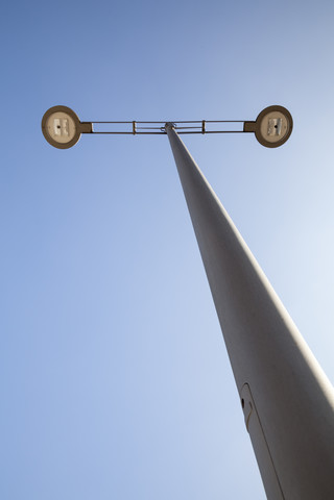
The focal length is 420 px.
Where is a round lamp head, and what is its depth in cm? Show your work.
Pixel: (61, 127)
Edge pixels: (52, 107), (70, 147)
Size in pixels = sqrt((70 - 52)**2 + (147 - 107)**2) = 44 px
Real size ~ 50.0 cm
Depth = focal length * real size / size in pixels = 420 * 50.0 / 44 = 477.3 cm
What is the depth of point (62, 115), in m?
4.745
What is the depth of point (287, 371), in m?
1.982
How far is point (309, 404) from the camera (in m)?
1.891
